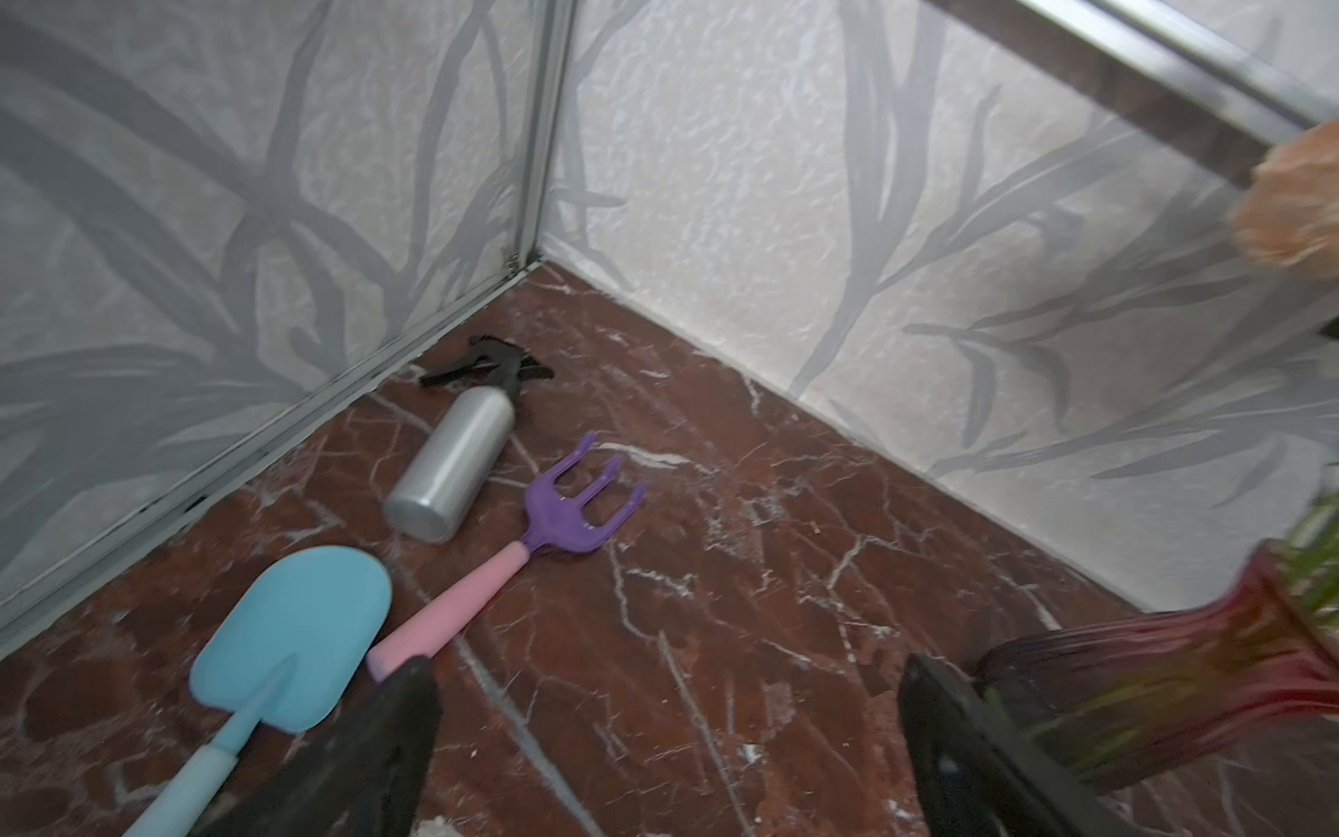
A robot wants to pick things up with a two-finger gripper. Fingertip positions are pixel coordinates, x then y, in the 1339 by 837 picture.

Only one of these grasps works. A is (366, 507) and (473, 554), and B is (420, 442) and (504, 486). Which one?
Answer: B

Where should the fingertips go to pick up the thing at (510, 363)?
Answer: [[440, 408], [528, 447]]

